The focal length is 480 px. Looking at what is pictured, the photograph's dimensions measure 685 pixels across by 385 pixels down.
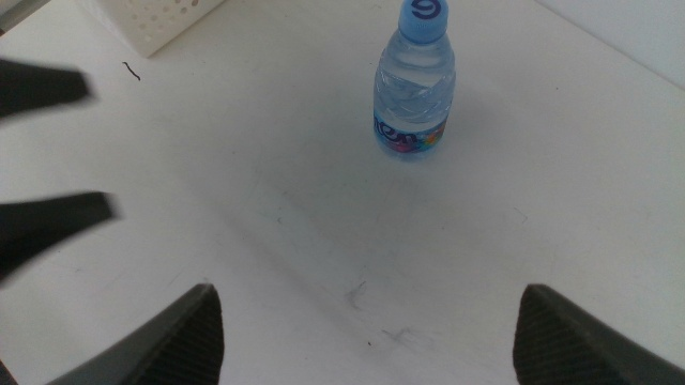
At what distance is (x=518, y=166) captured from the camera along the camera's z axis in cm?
44.0

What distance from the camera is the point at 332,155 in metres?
0.448

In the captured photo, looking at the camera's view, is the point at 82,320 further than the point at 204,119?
No

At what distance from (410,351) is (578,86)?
0.976 feet

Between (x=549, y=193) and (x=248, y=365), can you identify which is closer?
(x=248, y=365)

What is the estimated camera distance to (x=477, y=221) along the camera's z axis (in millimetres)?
423

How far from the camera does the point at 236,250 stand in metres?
0.418

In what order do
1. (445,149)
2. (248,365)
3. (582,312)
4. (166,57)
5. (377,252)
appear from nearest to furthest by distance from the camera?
(582,312) → (248,365) → (377,252) → (445,149) → (166,57)

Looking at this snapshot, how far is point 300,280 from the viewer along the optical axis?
1.325 feet

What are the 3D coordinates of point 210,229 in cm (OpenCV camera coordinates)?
(-11.7, 3.4, 42.7)

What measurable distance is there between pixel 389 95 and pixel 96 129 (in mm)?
296

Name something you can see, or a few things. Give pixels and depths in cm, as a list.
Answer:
- bottle (413, 79): 33.8 cm
- dustbin (170, 21): 49.3 cm

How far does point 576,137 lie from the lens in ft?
1.465

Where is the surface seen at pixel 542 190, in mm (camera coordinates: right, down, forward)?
(176, 0, 428)

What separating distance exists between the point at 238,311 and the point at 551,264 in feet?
0.861

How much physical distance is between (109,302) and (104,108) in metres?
0.196

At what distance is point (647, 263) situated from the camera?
40.5 centimetres

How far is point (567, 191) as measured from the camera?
0.427 meters
